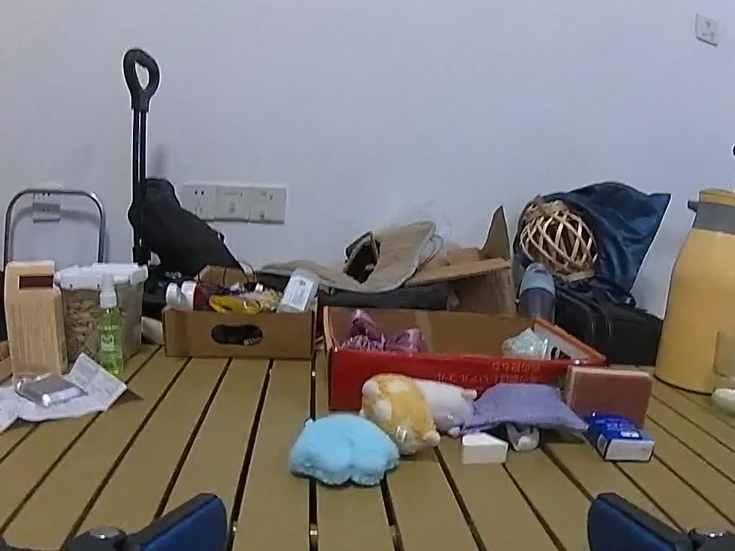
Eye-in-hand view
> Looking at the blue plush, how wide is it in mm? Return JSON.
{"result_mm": 90}
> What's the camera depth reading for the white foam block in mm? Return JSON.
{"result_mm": 517}
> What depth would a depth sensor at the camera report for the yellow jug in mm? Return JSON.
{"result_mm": 750}
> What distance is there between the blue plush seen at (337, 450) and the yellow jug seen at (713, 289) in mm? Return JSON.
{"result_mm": 612}
